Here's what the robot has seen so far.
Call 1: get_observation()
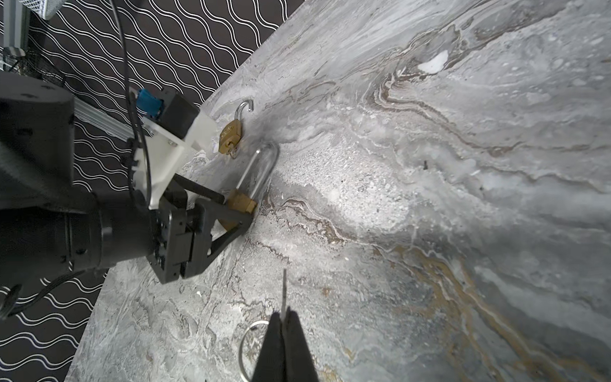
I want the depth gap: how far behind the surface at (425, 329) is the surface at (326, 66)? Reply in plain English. Around 164mm, I think.
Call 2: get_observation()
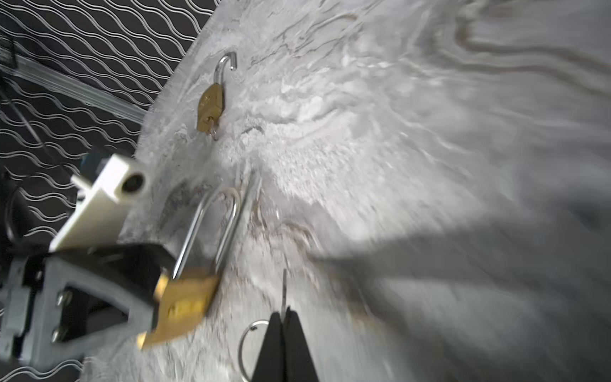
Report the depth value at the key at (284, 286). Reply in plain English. I'd say 150mm.
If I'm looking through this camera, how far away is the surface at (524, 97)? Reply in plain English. Depth: 94mm.
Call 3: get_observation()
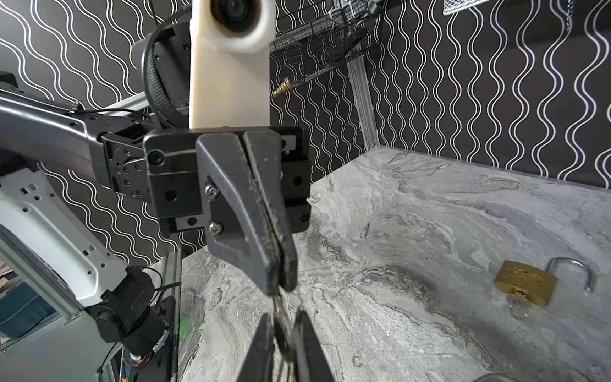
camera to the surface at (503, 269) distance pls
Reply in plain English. 343mm from the camera.
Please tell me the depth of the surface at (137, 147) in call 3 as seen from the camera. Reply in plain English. 207mm or so.
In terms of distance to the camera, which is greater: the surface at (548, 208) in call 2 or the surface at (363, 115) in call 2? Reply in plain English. The surface at (363, 115) in call 2, I'd say.
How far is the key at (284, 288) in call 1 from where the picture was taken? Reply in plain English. Close to 202mm.
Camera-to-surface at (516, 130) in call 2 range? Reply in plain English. I'd say 93mm.
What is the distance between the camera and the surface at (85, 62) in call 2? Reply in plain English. Somewhere near 562mm.
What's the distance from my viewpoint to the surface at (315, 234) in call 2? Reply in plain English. The depth is 143mm.
